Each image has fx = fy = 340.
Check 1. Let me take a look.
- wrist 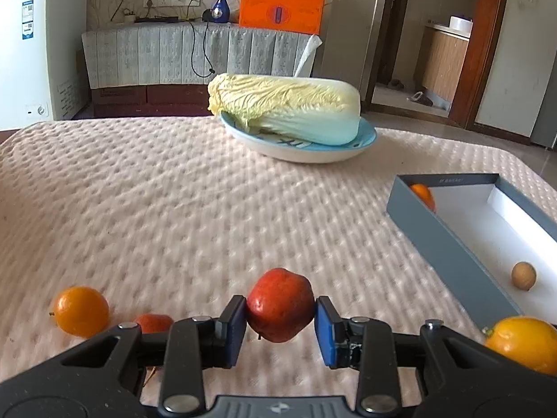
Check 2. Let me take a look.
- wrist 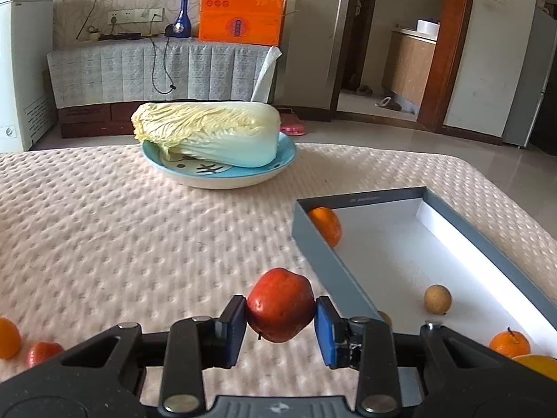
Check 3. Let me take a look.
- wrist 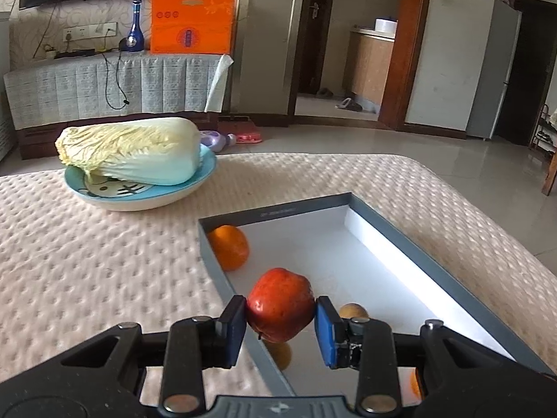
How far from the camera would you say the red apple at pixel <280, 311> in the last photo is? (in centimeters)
13.3
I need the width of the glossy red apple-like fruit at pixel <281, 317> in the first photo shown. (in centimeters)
3.2
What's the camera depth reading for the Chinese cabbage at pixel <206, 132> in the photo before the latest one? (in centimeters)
38.2
